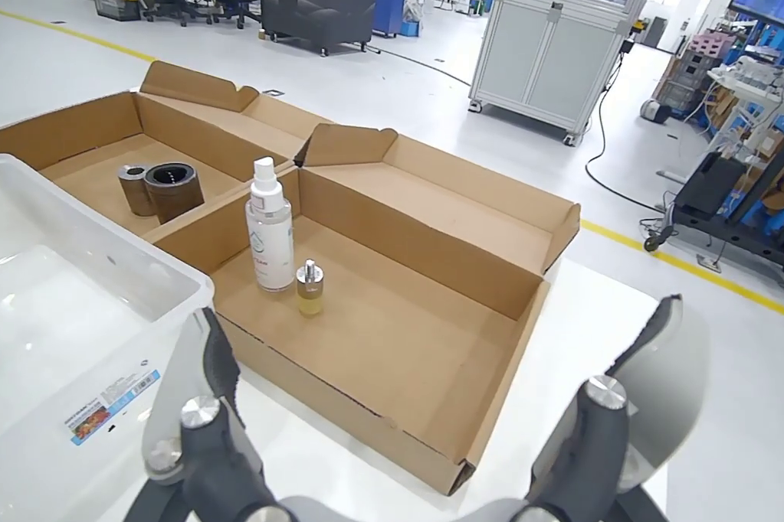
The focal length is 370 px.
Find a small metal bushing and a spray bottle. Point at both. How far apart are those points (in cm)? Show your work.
Small metal bushing: pixel (172, 185), depth ~ 37.3 cm
Spray bottle: pixel (267, 210), depth ~ 32.2 cm
Offset across the image ~ 12.7 cm
Depth offset = 37.3 - 32.2 = 5.1 cm
Total distance = sqrt(offset across the image**2 + depth offset**2) = sqrt(12.7**2 + 5.1**2) = 13.7 cm
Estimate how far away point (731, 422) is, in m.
1.087
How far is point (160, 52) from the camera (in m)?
2.640
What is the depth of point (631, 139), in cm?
287.6
